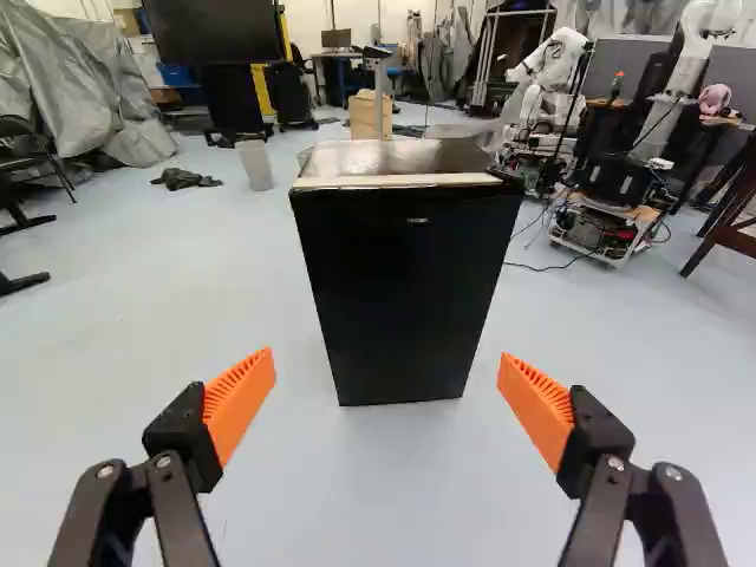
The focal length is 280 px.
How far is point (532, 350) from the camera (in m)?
1.234
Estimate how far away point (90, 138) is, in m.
2.816
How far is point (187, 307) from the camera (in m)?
1.452
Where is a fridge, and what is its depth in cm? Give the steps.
Position in the image: (408, 285)
Edge pixels: (308, 275), (503, 264)
Span in pixels = sqrt((503 - 308)^2 + (275 - 264)^2) = 195 px
Physical span: about 45.7 cm
Distance = focal length * physical span / span in pixels = 280 * 45.7 / 195 = 65.6 cm
